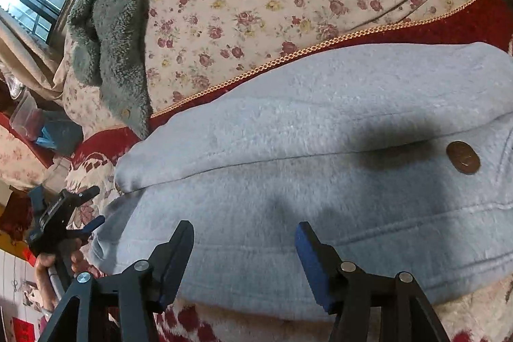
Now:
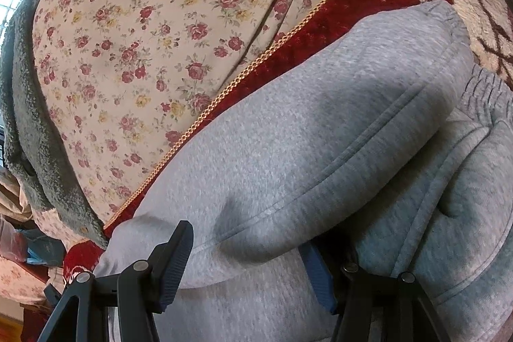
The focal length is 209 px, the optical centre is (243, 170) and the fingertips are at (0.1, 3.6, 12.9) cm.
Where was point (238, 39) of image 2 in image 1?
[379, 4]
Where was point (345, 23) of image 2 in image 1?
[455, 38]
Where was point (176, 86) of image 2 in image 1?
[315, 9]
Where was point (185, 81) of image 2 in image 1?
[324, 9]
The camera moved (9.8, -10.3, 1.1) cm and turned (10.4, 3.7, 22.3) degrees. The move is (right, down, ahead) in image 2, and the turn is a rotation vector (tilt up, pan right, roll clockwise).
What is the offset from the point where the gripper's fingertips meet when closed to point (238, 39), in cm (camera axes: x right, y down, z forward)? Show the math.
In image 1: (379, 4)
Lens distortion: too large to triangulate
Depth ≈ 24.3 cm
Right of the camera ≈ -0.7 cm
Down from the camera ≈ -17.7 cm
From the fingertips = (right, down, depth) - fingertips = (-0.7, -17.7, 24.3) - (0.1, 3.6, 12.9) = (-0.8, -21.3, 11.4) cm
Would closing now pinch that exact spot? no
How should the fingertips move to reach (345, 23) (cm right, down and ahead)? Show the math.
In image 1: (455, 38)
Lens distortion: too large to triangulate
Depth ≈ 18.9 cm
Right of the camera ≈ 12.9 cm
Down from the camera ≈ -18.4 cm
From the fingertips = (right, down, depth) - fingertips = (12.9, -18.4, 18.9) - (0.1, 3.6, 12.9) = (12.8, -22.0, 6.0) cm
Would closing now pinch that exact spot? no
